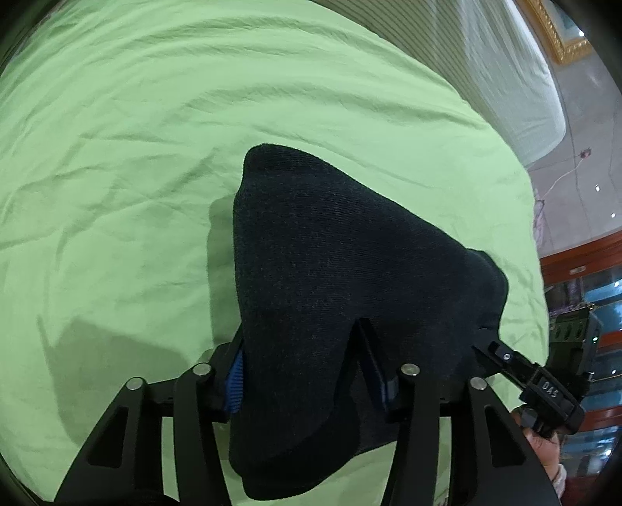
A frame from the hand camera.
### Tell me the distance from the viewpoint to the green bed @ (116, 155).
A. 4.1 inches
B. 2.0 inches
A.

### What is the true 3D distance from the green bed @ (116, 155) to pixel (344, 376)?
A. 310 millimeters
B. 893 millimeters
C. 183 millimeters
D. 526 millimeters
C.

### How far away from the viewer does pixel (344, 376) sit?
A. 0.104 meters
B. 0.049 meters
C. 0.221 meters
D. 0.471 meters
A.

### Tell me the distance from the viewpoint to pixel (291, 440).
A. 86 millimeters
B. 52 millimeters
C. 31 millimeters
A.

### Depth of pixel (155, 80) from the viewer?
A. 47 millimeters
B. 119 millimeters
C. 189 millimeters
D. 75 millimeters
B.

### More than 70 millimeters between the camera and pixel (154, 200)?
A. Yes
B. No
A.

